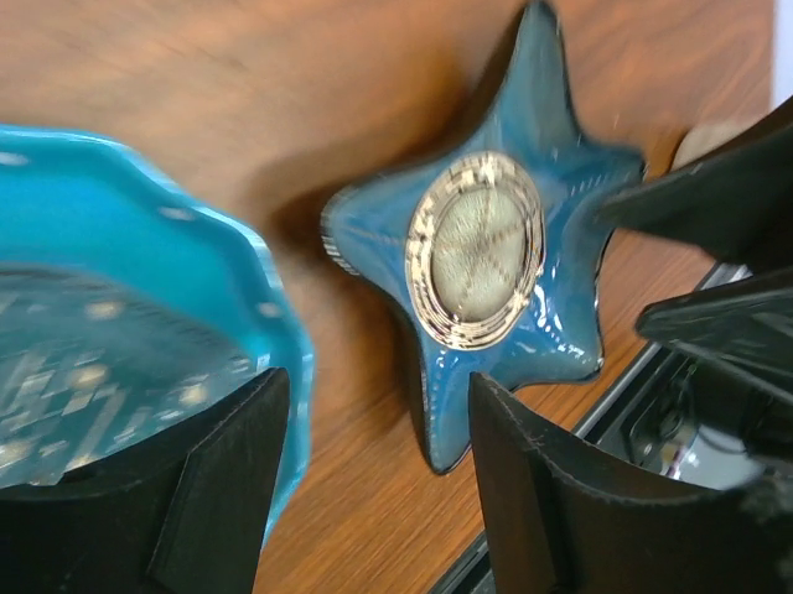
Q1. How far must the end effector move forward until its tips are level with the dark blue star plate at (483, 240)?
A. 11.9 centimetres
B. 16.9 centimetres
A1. A

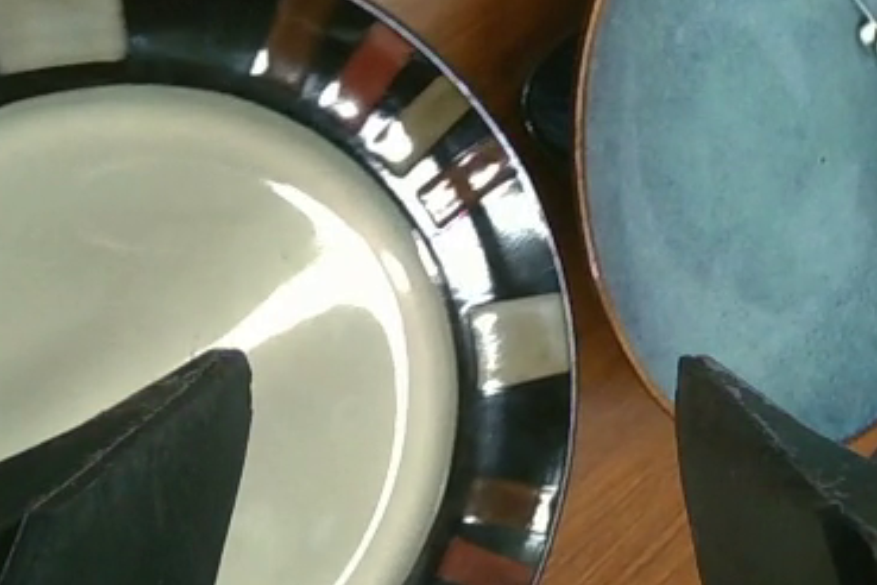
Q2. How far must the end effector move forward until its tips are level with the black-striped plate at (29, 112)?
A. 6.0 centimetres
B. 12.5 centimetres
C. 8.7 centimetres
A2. A

